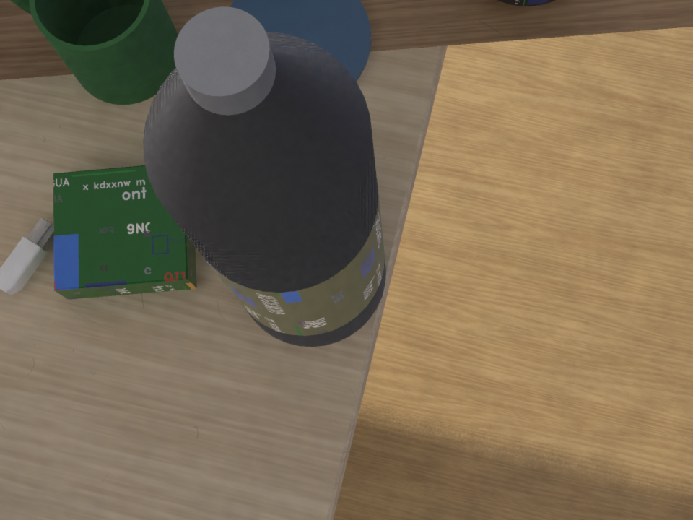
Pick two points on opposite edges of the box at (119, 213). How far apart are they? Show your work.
Real size ~ 7.4 cm
Edge pixels: (116, 167), (126, 294)
Size in the image = sqrt((126 - 116)**2 + (294 - 167)**2) = 127 px
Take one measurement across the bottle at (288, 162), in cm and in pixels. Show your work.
Real size ~ 8.6 cm
Edge pixels: (190, 240), (365, 102)
Size in the image = sqrt((365 - 190)**2 + (240 - 102)**2) = 223 px
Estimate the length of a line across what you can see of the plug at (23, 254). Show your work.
Real size ~ 1.7 cm
Edge pixels: (14, 248), (38, 265)
Size in the image = sqrt((38 - 14)**2 + (265 - 248)**2) = 29 px
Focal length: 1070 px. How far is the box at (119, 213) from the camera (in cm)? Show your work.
Depth = focal length * real size / size in the image = 1070 * 7.4 / 127 = 62.3 cm
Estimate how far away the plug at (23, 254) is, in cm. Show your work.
Depth = focal length * real size / size in the image = 1070 * 1.7 / 29 = 62.7 cm
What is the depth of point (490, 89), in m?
1.56
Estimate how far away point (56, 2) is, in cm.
63.1
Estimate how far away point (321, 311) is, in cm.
53.0
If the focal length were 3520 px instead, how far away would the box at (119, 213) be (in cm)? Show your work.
Depth = focal length * real size / size in the image = 3520 * 7.4 / 127 = 205.1 cm
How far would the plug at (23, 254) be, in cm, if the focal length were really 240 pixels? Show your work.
Depth = focal length * real size / size in the image = 240 * 1.7 / 29 = 14.1 cm
